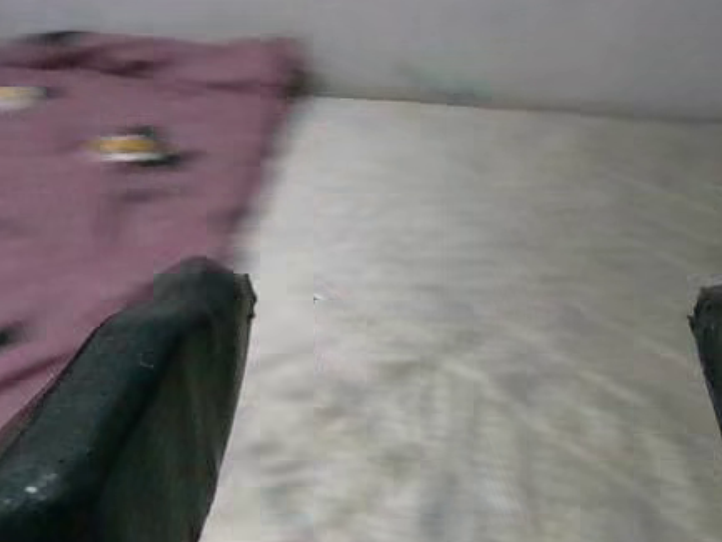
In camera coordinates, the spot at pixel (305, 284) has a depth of 80.2 cm.
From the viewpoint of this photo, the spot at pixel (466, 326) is 74.1 cm away.
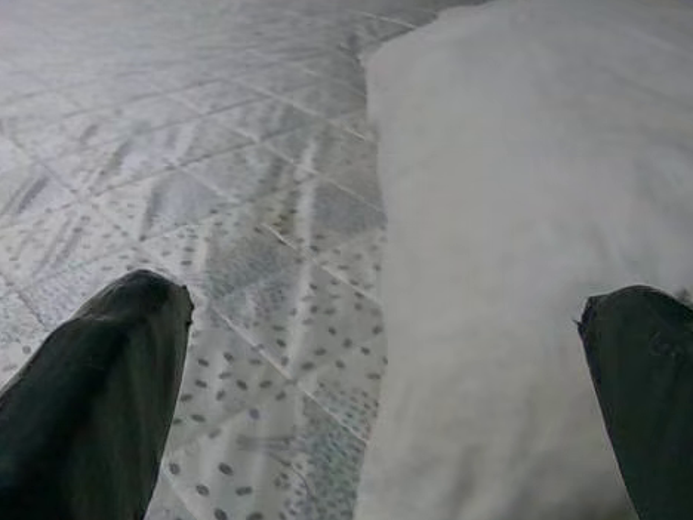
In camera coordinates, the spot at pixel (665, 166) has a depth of 28.5 cm.
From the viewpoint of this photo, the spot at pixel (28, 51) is 90.0 cm away.
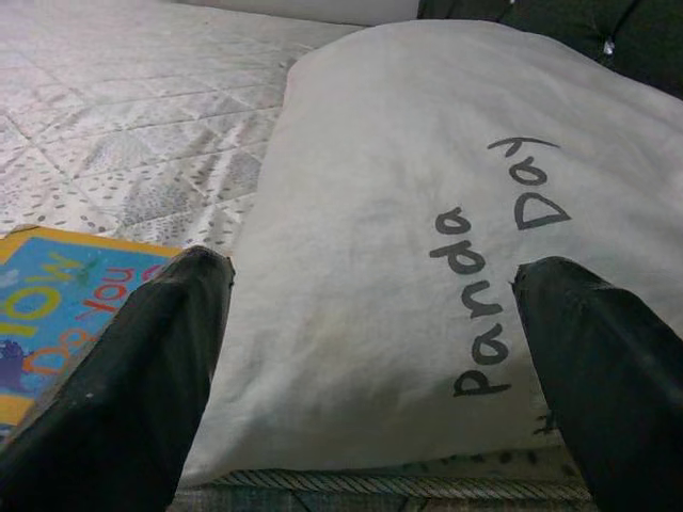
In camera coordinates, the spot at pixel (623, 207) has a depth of 19.3 cm.
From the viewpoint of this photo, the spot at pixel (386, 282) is 19.2 cm away.
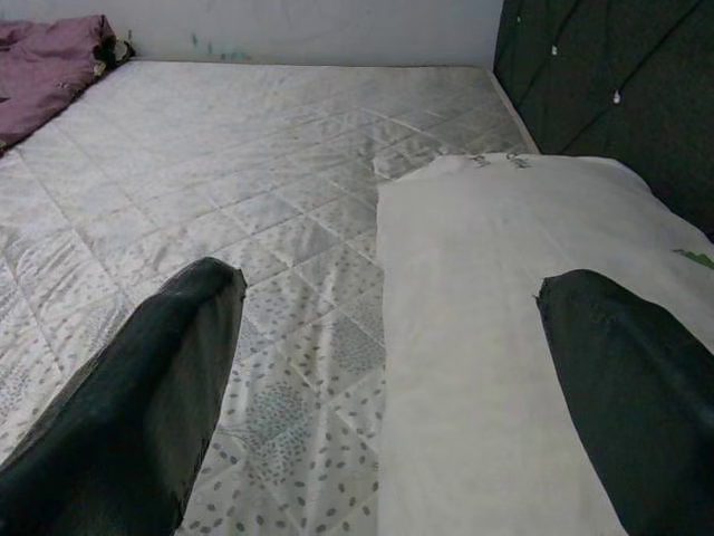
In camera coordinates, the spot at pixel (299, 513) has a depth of 39.6 cm.
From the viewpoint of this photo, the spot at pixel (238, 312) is 10.0 cm away.
